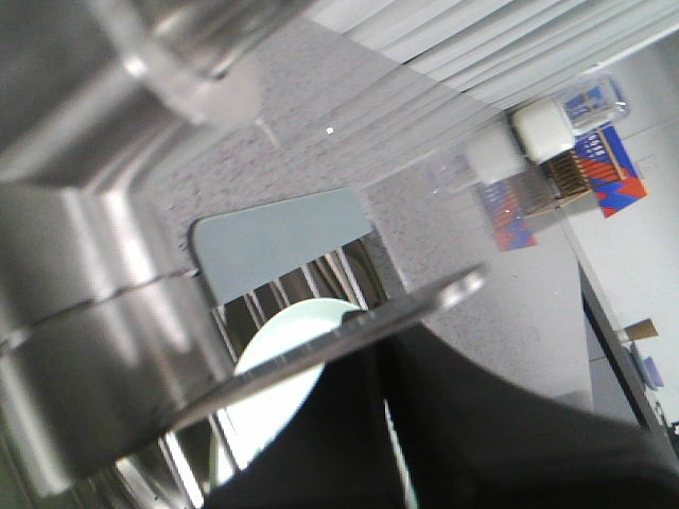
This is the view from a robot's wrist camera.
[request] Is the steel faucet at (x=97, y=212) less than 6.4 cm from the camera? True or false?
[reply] False
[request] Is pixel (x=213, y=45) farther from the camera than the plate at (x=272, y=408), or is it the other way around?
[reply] The plate at (x=272, y=408)
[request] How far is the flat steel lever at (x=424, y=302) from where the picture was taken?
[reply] 8.3 cm
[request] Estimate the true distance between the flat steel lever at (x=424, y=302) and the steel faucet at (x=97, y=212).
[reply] 6.9 cm
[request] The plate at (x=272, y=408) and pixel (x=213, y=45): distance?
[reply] 23.4 cm
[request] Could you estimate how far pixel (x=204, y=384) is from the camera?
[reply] 10.2 cm
